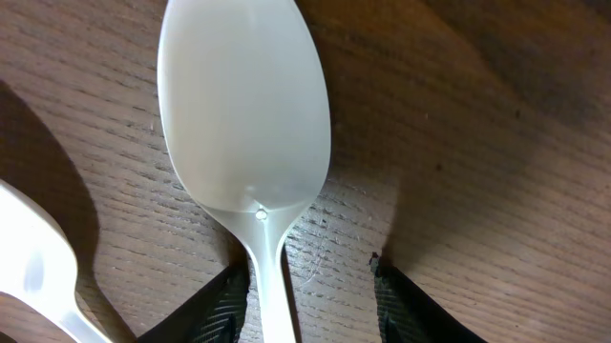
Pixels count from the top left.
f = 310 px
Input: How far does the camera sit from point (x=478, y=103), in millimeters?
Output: 71mm
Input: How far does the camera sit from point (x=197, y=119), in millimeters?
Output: 69mm
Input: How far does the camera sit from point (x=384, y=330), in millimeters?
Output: 86mm
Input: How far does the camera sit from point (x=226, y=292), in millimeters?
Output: 78mm
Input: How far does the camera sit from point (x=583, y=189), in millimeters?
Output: 82mm
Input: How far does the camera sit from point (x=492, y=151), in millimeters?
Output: 77mm
